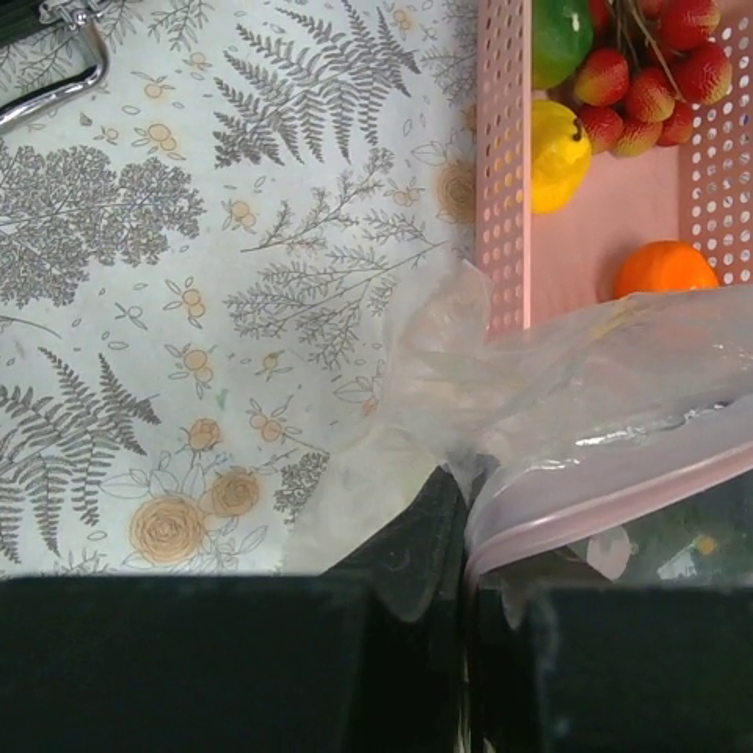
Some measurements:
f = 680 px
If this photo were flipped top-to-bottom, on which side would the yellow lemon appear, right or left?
Right.
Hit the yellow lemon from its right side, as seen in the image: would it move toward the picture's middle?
Yes.
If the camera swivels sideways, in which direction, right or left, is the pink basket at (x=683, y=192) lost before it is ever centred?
Left.
